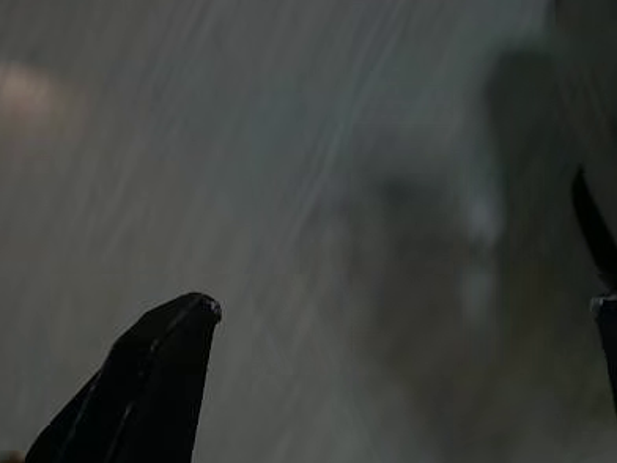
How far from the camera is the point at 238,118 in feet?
2.018

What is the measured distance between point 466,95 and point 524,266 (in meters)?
0.158

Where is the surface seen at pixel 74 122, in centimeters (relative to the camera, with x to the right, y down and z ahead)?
(-23.6, -11.1, 66.7)

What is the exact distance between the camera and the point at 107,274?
2.143 ft

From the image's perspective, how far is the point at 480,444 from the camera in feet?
1.791

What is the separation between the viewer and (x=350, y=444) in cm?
58.1

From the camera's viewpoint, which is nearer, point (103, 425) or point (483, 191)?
point (103, 425)

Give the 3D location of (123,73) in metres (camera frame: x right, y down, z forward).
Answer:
(-0.183, -0.157, 0.652)

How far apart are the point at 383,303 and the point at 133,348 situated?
1.633 feet

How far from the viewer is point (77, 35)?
67.0 centimetres

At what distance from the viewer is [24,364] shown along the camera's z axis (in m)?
0.679

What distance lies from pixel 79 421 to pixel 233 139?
553mm

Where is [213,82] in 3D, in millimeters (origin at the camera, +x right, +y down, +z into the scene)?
(-90, -142, 623)

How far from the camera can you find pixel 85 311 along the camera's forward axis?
2.165 ft

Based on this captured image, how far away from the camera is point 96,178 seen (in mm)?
659

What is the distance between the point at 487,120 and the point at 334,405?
29.1 centimetres

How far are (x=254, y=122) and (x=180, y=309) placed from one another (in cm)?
52.4

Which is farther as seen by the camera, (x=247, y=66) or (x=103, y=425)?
(x=247, y=66)

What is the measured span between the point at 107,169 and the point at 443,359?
0.377 meters

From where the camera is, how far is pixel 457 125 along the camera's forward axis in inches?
21.85
